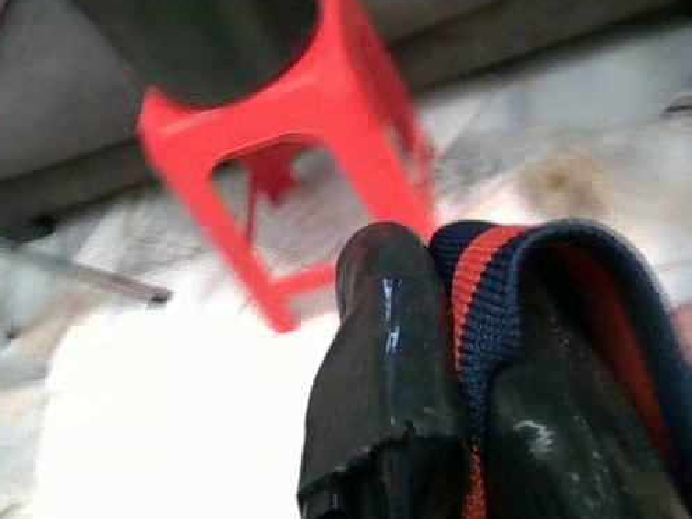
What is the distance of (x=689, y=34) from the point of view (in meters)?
0.993

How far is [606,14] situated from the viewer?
3.065ft

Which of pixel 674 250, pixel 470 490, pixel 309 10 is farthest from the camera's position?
pixel 674 250

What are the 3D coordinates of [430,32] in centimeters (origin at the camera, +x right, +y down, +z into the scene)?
(13.9, -37.4, 92.6)

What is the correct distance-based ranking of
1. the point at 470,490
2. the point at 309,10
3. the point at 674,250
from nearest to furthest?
the point at 470,490, the point at 309,10, the point at 674,250

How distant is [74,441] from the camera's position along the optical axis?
1.012 m

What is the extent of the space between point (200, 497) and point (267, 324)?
0.298 m

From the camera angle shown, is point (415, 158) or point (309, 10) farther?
point (415, 158)

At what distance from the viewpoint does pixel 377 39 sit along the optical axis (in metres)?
0.886

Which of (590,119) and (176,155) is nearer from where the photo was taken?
(176,155)

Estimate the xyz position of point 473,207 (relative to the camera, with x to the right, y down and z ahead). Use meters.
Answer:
(0.218, -0.091, 0.964)

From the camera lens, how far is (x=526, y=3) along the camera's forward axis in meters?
0.896

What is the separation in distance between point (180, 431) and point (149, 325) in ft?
0.794

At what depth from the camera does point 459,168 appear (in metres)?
1.020

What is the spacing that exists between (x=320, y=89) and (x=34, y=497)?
872 millimetres

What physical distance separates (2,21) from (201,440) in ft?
2.633

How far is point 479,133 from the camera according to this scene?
1048mm

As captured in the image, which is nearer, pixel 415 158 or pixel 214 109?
pixel 214 109

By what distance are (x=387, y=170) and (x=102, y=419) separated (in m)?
0.705

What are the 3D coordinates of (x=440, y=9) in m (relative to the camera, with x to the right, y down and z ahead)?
(0.146, -0.390, 0.875)

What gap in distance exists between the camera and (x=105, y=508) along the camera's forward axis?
36.27 inches

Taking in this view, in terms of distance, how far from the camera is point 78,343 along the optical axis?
1.139 metres

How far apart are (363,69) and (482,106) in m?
0.444
